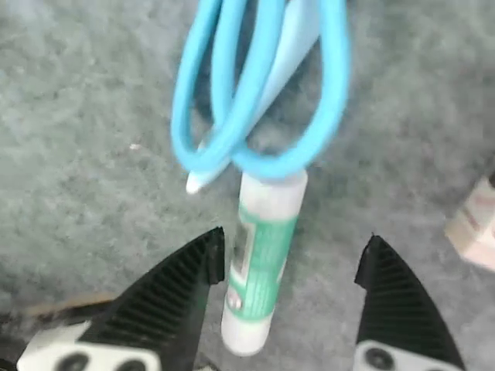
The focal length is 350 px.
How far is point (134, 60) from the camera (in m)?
0.104
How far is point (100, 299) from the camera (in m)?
0.163
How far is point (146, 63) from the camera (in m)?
0.105
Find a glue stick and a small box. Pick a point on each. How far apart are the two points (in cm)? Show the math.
Glue stick: at (268, 202), depth ~ 10.7 cm
Small box: at (469, 231), depth ~ 11.7 cm
Offset in the image plane ~ 6.9 cm
Depth offset = 11.7 - 10.7 = 1.0 cm
Straight-line distance = sqrt(offset in the image plane**2 + depth offset**2) = sqrt(6.9**2 + 1.0**2) = 7.0 cm
